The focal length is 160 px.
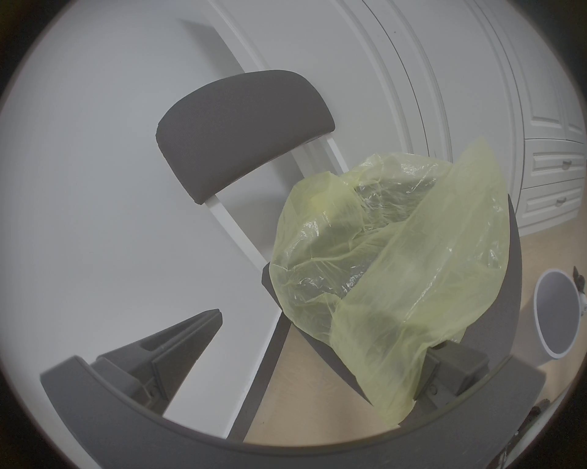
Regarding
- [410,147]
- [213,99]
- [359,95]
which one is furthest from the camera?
[410,147]

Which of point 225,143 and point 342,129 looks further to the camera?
point 342,129

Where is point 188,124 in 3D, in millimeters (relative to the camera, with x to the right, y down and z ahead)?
(-176, -186, 202)

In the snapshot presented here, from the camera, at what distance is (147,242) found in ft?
0.961

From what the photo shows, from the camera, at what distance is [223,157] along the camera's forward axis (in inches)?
9.52

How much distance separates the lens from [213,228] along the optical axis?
453 mm

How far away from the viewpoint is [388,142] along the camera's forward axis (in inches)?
14.15

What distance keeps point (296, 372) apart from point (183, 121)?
0.776 metres

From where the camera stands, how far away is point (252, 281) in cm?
54.4

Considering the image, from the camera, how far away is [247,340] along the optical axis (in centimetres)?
46.8

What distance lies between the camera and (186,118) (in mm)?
198

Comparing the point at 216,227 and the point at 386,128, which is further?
the point at 216,227

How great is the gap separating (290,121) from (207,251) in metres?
0.402

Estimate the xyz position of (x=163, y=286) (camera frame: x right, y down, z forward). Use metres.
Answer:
(-0.315, 0.125, 0.307)

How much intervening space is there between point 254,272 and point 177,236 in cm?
28.8

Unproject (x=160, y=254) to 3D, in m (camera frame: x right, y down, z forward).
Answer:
(-0.323, 0.049, 0.317)

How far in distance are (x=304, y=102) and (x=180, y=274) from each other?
1.712 feet

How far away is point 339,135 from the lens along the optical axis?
39.7 centimetres

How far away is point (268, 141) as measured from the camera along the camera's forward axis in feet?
0.899

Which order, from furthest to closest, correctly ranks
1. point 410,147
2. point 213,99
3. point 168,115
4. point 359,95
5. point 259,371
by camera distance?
1. point 259,371
2. point 410,147
3. point 359,95
4. point 213,99
5. point 168,115

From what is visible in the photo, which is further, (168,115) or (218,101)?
(218,101)

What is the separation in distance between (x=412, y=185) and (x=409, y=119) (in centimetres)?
23.5

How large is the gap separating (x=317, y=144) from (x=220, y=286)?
516 millimetres
